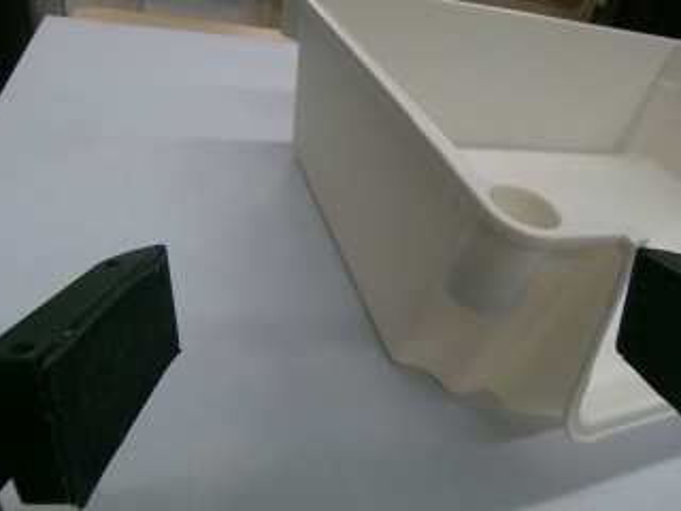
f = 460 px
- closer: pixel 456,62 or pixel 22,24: Pixel 456,62.
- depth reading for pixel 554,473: 14.5 centimeters.
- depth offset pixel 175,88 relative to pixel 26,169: 8.4 centimeters.
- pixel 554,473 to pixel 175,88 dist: 28.8 centimeters.
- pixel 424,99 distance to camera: 26.8 centimeters.
